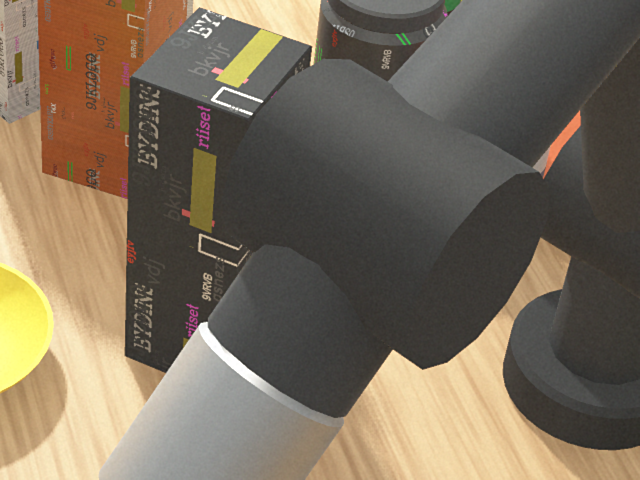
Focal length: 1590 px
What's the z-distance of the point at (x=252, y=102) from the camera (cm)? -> About 78.5 cm.
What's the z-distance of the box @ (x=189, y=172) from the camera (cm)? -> About 81.3 cm.
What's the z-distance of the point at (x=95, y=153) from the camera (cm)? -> About 101.2 cm.
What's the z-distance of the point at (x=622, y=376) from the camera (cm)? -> About 89.4 cm.
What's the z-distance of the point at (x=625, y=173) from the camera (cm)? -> About 76.9 cm.
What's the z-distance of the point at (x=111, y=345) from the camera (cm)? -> About 93.2 cm.
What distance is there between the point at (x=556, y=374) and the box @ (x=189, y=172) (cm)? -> 24.5 cm
